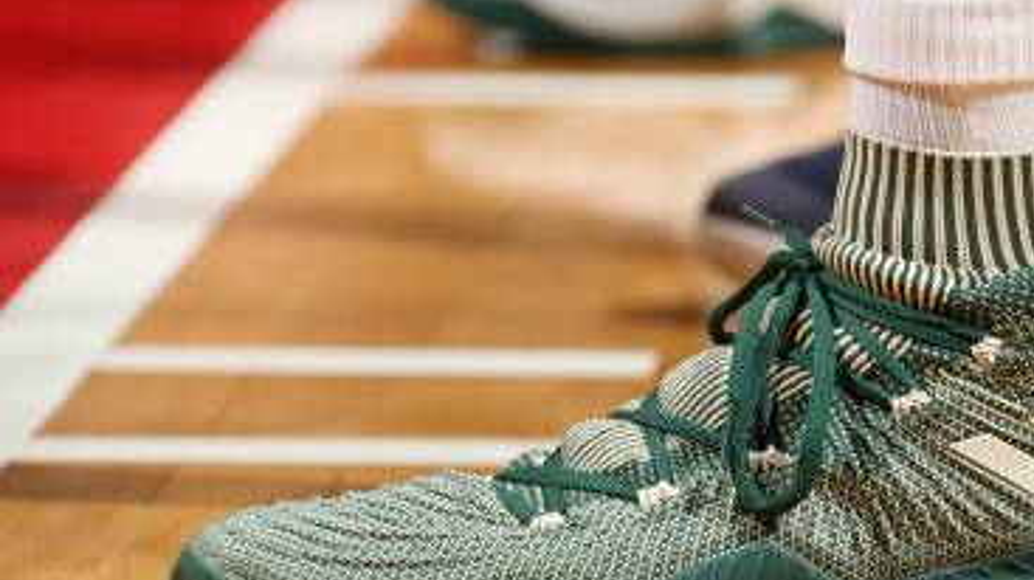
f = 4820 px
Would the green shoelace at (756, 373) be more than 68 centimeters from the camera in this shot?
yes

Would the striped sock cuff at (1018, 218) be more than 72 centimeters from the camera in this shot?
yes

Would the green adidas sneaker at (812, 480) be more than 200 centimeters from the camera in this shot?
no

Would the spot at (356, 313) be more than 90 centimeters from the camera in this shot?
yes

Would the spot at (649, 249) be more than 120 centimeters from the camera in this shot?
yes

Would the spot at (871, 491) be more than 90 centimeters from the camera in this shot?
yes

